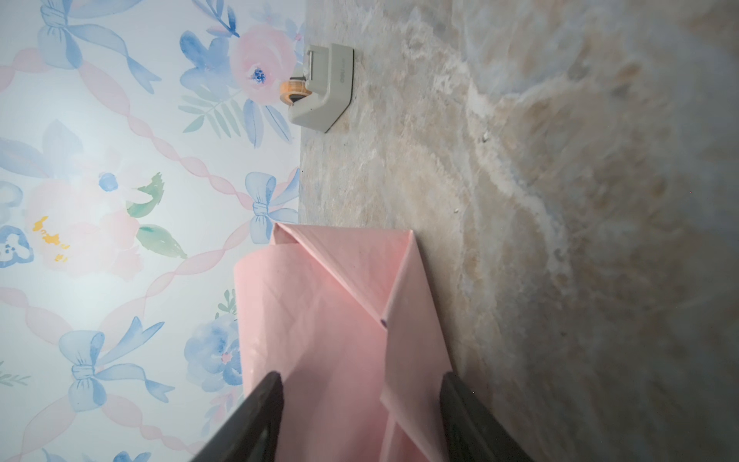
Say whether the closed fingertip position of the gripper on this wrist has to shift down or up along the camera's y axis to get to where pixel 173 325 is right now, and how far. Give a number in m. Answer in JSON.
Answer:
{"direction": "down", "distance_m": 0.115}

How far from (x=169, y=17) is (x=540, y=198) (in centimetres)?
67.6

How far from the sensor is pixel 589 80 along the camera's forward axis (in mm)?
79

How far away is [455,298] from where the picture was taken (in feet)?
0.42

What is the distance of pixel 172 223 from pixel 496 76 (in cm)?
58.6

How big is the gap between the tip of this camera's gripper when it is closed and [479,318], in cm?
5.8

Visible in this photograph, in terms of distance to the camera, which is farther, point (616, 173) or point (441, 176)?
point (441, 176)

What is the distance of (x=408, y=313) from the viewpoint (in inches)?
4.42

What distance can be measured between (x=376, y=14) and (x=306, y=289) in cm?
22.7

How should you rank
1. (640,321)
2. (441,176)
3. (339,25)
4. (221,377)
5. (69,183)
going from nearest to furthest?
(640,321)
(441,176)
(339,25)
(69,183)
(221,377)

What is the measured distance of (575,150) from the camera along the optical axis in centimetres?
8.2

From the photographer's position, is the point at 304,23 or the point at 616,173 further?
the point at 304,23

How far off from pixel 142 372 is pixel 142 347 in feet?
0.15

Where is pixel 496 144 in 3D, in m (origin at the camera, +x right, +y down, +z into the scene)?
(0.056, -0.036, 0.109)

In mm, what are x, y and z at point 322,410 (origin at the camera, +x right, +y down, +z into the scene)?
(-14, 54, 86)

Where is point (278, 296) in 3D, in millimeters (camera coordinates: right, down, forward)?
(-35, 23, 106)

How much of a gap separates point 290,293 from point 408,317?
2.00 inches

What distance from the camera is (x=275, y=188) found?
0.57 metres

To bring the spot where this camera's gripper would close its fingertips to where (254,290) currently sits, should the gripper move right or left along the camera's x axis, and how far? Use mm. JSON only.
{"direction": "left", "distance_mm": 46}

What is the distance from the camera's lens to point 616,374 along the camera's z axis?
72 millimetres

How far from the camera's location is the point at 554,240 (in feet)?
0.29

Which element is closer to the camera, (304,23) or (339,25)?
(339,25)

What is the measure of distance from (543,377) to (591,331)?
23 mm

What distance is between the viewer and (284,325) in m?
0.10

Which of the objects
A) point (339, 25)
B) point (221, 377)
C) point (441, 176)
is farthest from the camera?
point (221, 377)

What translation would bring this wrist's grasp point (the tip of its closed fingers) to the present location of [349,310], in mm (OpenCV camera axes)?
(-5, -23, 12)

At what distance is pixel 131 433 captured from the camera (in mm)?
506
